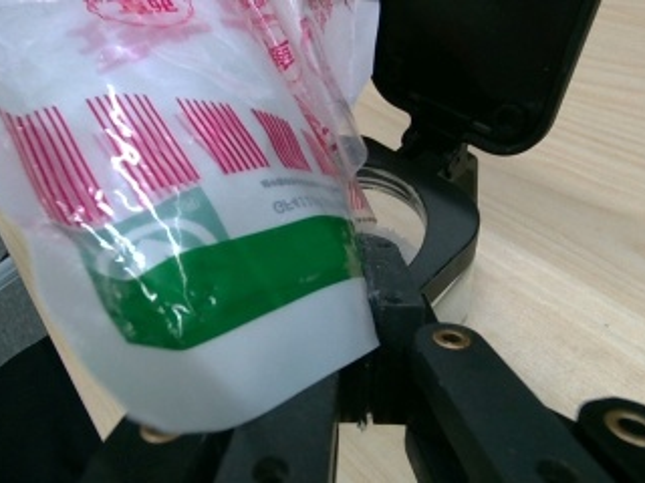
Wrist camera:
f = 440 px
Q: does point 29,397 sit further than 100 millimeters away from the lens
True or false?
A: True
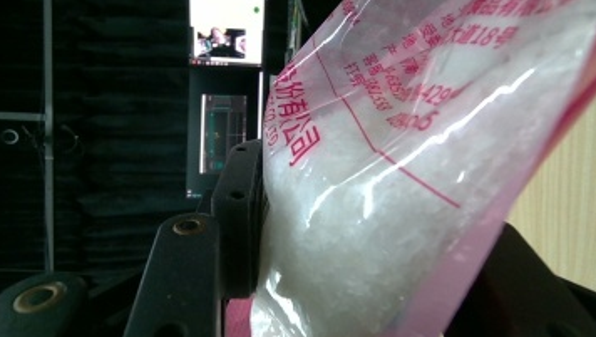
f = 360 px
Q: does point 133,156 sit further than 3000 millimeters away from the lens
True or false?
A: False
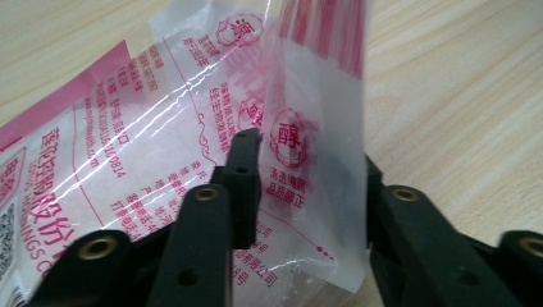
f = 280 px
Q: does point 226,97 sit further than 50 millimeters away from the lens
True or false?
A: True
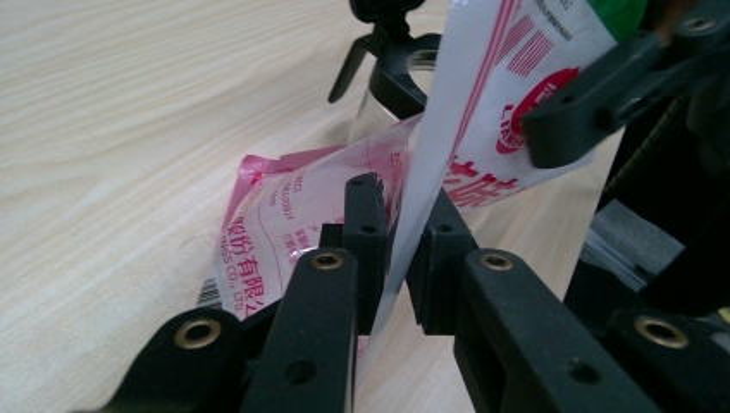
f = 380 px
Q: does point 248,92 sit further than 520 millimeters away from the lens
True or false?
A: False
